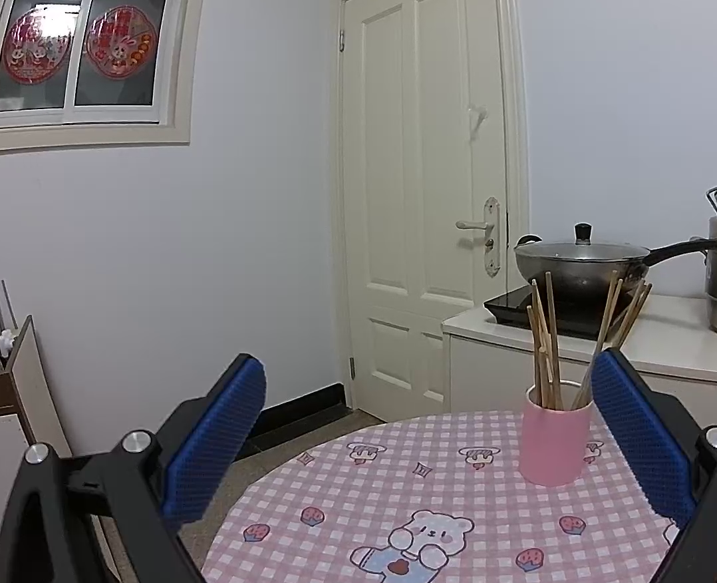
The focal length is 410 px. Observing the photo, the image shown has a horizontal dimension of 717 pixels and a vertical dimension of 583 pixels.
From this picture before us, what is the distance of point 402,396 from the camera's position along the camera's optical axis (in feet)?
5.787

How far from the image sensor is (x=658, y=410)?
76mm

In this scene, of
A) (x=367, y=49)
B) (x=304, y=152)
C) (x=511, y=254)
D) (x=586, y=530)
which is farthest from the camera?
(x=304, y=152)

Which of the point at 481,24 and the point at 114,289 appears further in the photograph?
the point at 114,289

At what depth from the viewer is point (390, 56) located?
1460 mm

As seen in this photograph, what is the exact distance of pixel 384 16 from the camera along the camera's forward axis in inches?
56.90

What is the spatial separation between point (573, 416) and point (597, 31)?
106.9cm

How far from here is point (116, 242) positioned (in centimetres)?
133.8

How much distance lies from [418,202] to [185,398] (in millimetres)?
1238

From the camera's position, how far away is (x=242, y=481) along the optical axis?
1.467m

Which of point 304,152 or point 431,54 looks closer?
point 431,54

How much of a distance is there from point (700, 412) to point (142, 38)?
6.741ft

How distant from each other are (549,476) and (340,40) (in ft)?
6.191

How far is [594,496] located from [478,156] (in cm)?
111.9

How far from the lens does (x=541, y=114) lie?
3.433 ft

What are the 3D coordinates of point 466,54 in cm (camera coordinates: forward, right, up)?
(119.7, 34.7, 80.0)

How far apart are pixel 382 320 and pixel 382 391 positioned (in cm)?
35.1

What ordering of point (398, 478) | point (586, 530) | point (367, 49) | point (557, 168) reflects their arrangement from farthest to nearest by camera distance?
point (367, 49) → point (557, 168) → point (398, 478) → point (586, 530)

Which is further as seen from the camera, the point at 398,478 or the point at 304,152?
the point at 304,152

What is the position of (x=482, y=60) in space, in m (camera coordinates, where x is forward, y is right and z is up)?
(1.153, 0.389, 0.753)

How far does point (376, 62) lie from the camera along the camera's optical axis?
1527 mm

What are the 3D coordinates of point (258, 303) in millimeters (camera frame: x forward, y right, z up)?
(1748, -433, -56)

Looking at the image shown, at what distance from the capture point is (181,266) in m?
1.514
